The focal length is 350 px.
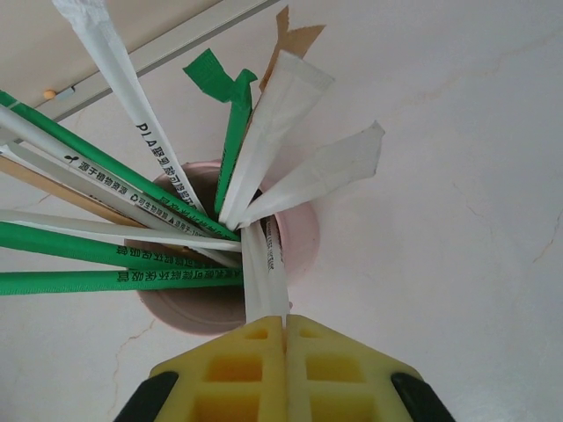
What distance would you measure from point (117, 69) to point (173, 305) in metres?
0.131

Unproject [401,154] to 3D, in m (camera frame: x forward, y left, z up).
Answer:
(0.266, -0.094, 0.044)

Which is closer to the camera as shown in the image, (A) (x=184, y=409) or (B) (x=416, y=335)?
(A) (x=184, y=409)

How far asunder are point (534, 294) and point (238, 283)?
0.686 feet

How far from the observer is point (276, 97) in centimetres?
9.6

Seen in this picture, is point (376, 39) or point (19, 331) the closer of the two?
point (376, 39)

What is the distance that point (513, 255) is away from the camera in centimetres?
24.7

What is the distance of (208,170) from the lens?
184 mm

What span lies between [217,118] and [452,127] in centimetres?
19.1

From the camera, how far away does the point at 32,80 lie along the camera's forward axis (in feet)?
1.115

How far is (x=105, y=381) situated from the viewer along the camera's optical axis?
0.334m

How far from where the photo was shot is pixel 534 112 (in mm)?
244

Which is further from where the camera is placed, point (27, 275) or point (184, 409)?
point (27, 275)

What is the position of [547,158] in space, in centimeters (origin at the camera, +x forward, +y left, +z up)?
(24.2, -18.9, 3.7)

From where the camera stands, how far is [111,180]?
16.6cm

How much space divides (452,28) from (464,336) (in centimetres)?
23.1

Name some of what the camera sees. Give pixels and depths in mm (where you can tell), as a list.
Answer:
- white-wrapped straw [265, 273]
- pink cup [198, 315]: 199 mm

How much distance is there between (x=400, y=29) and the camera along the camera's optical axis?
26.7cm
